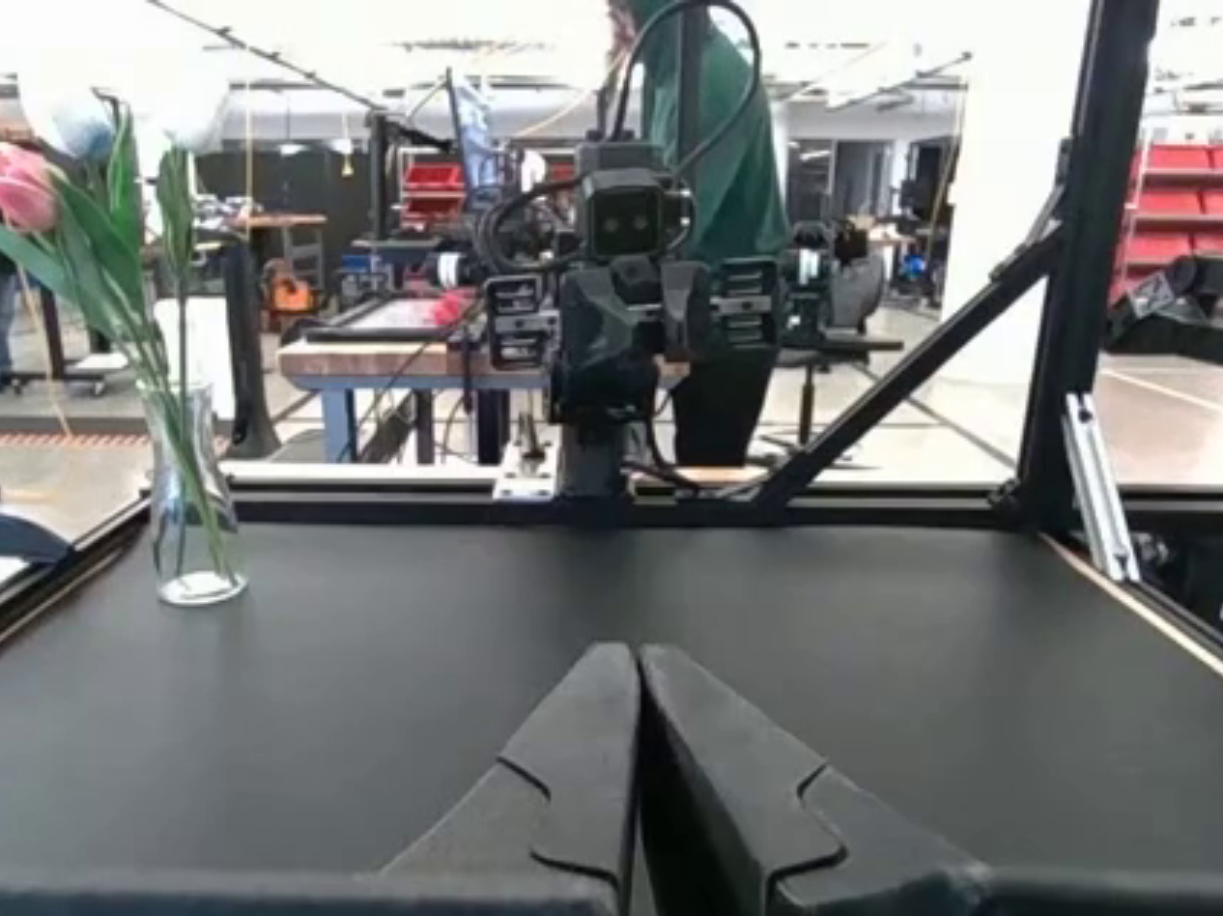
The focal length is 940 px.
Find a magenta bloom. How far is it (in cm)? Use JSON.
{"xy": [13, 172], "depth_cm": 44.9}
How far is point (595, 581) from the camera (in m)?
0.644
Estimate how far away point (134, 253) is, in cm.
50.1
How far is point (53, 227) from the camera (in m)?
0.479
